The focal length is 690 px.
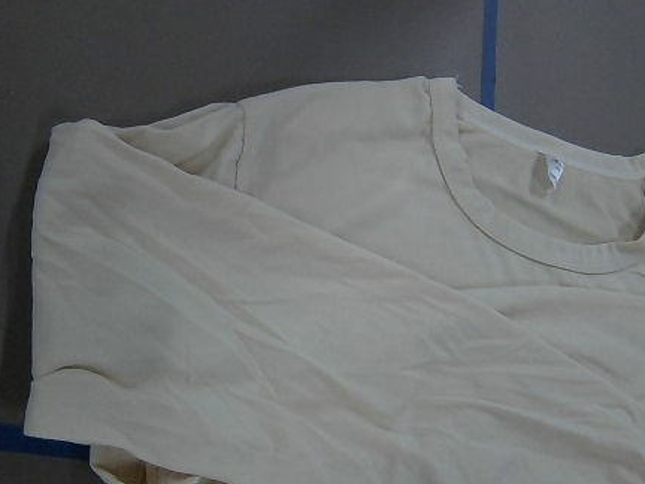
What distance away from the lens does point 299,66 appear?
0.369 meters

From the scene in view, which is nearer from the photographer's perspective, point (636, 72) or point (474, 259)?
point (474, 259)

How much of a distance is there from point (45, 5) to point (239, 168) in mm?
112

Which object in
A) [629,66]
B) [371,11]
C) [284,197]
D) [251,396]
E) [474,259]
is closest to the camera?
[251,396]

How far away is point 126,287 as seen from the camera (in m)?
0.293

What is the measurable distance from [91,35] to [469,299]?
22.3 centimetres

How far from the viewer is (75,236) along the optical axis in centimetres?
29.1

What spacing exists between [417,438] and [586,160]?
0.218 meters

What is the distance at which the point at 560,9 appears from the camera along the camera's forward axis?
1.532 feet

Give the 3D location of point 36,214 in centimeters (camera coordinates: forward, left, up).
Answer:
(28.8, 11.7, 1.1)

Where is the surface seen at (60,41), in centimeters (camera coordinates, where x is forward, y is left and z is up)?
(32.1, 11.7, 9.0)

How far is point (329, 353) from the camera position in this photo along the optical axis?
0.318m

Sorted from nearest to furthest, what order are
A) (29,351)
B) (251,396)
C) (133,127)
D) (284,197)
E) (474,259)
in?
1. (29,351)
2. (251,396)
3. (133,127)
4. (284,197)
5. (474,259)

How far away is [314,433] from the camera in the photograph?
299 mm

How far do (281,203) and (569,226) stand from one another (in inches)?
7.14

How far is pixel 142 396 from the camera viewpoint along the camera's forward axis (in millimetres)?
276

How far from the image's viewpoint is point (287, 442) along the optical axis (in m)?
0.292

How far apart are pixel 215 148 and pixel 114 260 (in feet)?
0.232

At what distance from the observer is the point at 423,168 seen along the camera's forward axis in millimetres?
377

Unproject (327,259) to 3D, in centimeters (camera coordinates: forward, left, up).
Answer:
(33.5, -0.3, -0.8)

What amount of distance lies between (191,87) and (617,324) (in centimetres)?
27.0

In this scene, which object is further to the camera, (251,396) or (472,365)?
(472,365)

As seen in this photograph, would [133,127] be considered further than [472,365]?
No
